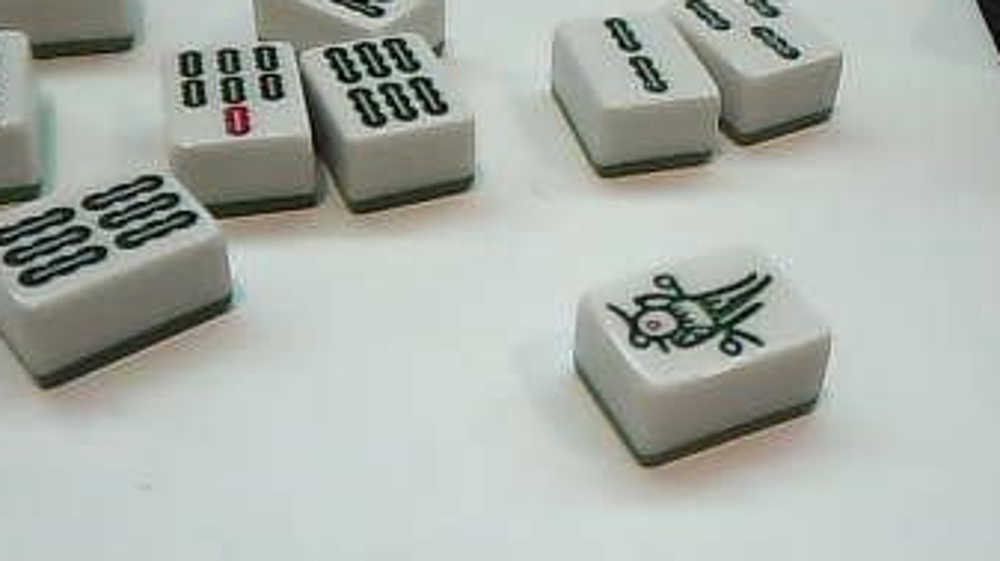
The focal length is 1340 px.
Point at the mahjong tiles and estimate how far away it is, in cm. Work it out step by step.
Position in the image: (701, 351)
Edge pixels: (589, 389), (817, 313)
Span in pixels = sqrt((817 - 589)^2 + (389 - 313)^2) = 240 px
True span ≈ 4.9 cm
Depth = focal length * true span / span in pixels = 1340 * 4.9 / 240 = 27.4 cm
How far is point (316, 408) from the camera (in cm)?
27.6
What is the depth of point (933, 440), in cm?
27.9
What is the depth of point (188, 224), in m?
0.285
